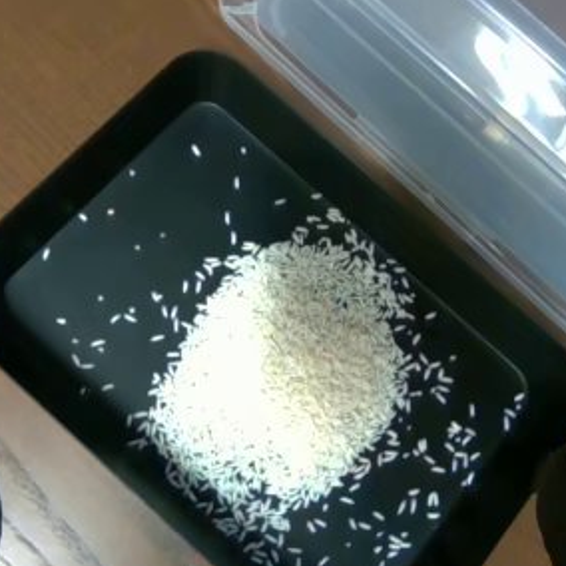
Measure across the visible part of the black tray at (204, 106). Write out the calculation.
Actual size ≈ 28.6 cm
Edge pixels: (65, 165), (491, 549)
Size in the image = sqrt((491 - 65)^2 + (549 - 165)^2) = 574 px
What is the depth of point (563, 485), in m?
0.09
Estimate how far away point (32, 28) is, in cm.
36.8
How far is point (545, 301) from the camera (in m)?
0.36
